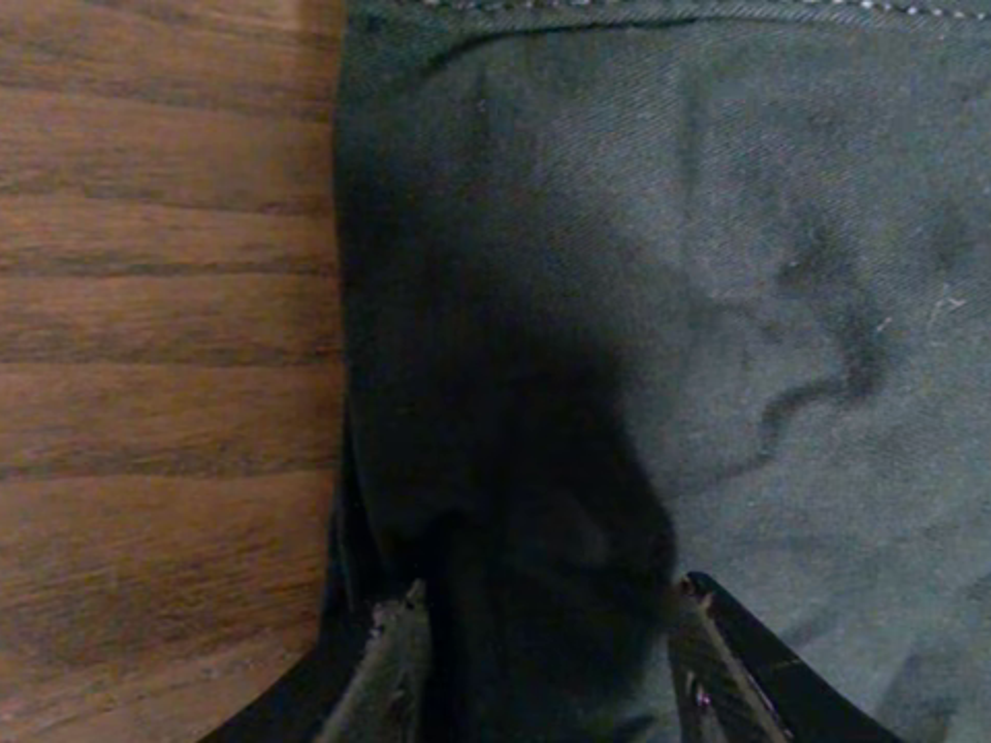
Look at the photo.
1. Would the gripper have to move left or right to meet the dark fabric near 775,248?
right
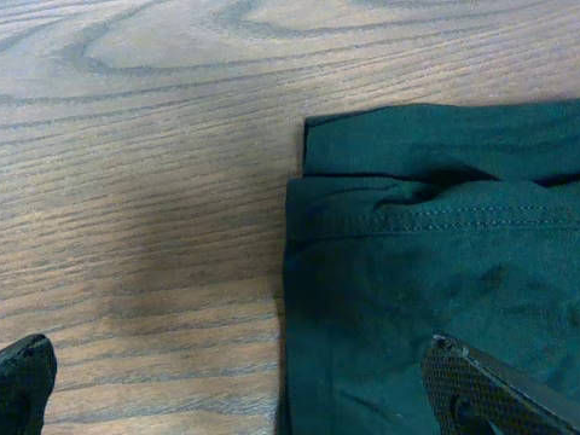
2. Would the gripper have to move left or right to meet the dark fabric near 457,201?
right
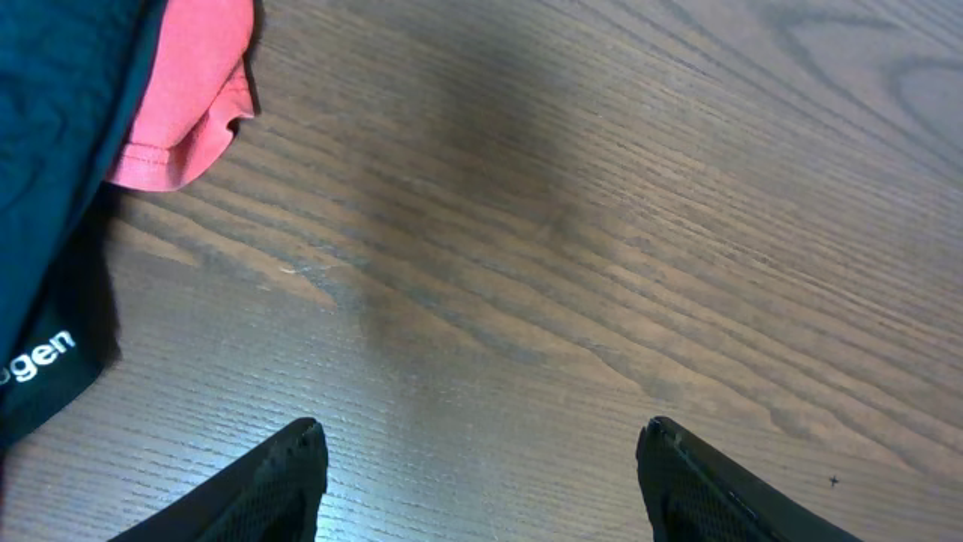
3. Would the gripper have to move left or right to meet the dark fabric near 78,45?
left
